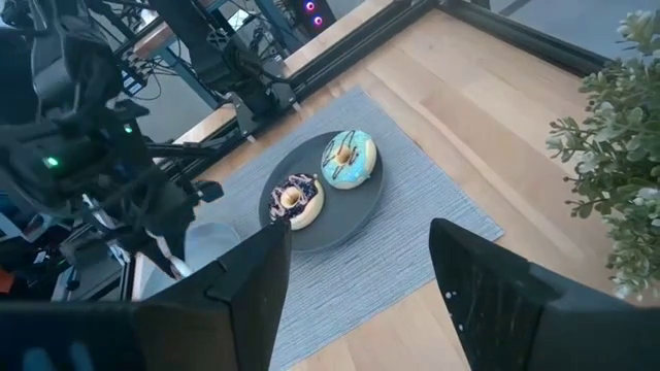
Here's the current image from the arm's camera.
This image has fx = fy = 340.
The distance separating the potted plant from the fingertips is 16 cm.
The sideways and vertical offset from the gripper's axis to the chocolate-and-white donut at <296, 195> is 6 cm to the left and 12 cm down.
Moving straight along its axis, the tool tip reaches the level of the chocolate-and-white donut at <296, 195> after 33 cm.
